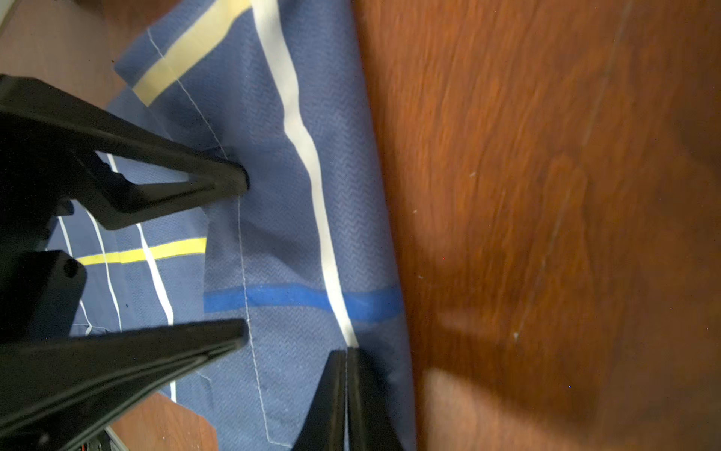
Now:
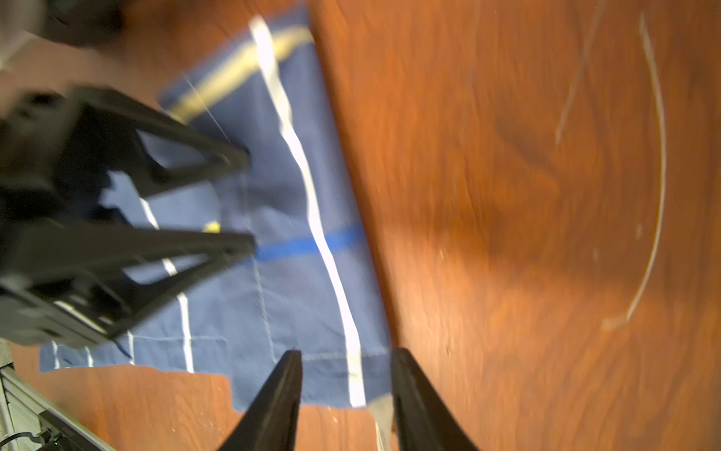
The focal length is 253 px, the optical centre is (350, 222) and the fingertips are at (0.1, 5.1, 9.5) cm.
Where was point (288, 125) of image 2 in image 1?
[294, 113]
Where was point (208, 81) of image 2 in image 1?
[180, 40]
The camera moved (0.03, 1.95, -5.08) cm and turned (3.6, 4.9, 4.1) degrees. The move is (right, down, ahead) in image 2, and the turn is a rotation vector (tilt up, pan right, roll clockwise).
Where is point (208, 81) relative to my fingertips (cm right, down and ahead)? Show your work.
In image 1: (180, 40)
Lens distortion: small
Corrected for the turn = (180, 40) rotated by (-3.6, -4.9, -4.1) degrees = (142, 66)
Disparity in x = 142 - 208 = -66 px
Pixels from centre = 142 - 350 = -208 px
Depth = (focal length · move right - pixels from centre · move ahead) / disparity = (253 · 0.03 - (-208) · (-5.08)) / (-66) = (7.59 - 1056.64) / (-66) = -1049.05 / (-66) = 15.9 cm
Right of the camera ≈ -9.0 cm
Down from the camera ≈ -8.3 cm
Offset = (right, down, depth) - fingertips = (-9.0, -8.3, 15.9) - (0.1, 5.1, 9.5) = (-9.1, -13.4, 6.4) cm
Is that point where the fingertips would close? no
